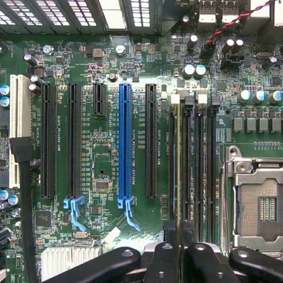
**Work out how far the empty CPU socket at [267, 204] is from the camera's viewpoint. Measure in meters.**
Depth: 0.189 m.

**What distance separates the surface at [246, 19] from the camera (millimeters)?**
It's roughly 175 mm from the lens.

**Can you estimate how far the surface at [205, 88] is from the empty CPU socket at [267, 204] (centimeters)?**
Roughly 10.8 cm in a straight line.

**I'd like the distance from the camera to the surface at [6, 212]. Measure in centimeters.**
It's 20.3 cm away.

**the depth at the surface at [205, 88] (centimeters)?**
Roughly 19.7 cm.

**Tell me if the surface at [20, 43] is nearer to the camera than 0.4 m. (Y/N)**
Y.

